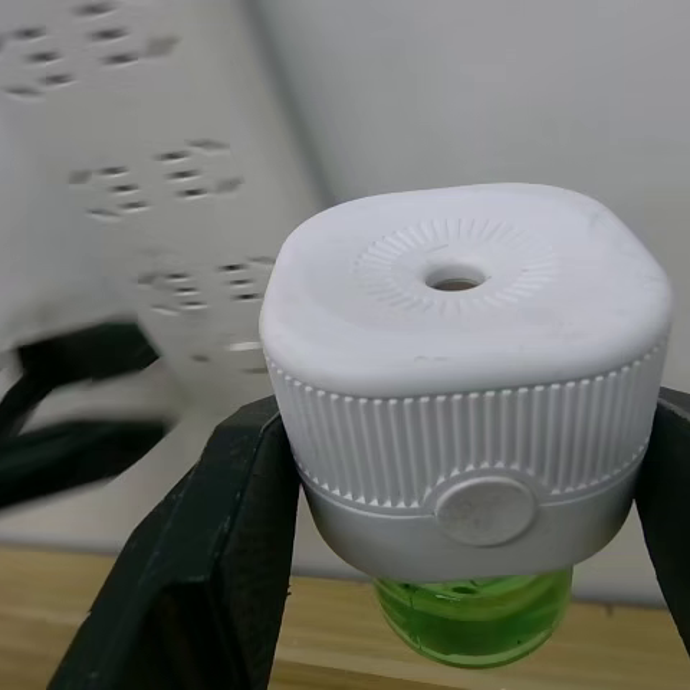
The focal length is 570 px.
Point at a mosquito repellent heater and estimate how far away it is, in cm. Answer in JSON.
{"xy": [466, 380], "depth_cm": 6.5}
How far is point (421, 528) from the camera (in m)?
0.07
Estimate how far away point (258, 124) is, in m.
0.17
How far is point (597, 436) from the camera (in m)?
0.07
